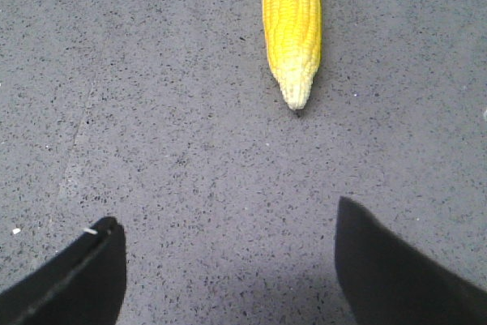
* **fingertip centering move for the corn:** Right 4.7 centimetres, up 4.5 centimetres.
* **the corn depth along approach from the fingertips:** 22.9 centimetres.
